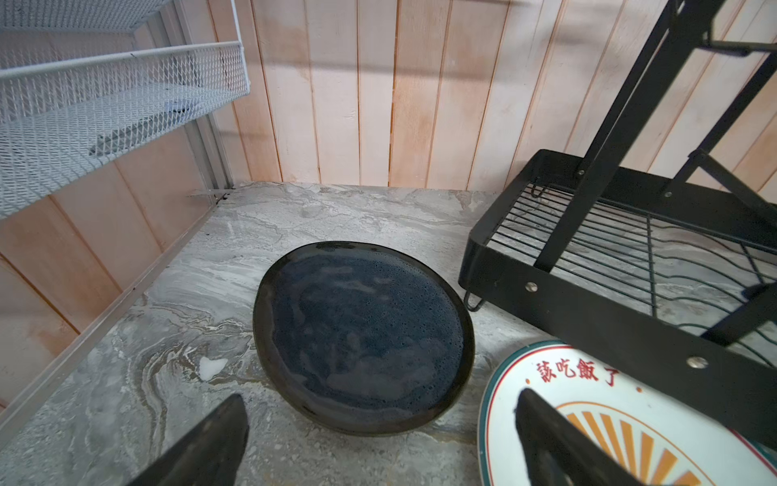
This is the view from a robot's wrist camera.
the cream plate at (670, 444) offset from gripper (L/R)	right: 7.5 in
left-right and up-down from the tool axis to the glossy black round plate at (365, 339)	left: 0.4 in, down: 2.9 in
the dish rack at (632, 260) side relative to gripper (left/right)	right
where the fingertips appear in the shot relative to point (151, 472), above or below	above
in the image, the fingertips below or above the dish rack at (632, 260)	below
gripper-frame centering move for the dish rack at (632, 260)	right: 12.1 in, down: 2.7 in
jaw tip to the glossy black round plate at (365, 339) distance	5.1 in
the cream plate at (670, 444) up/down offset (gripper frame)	down: 3.8 in
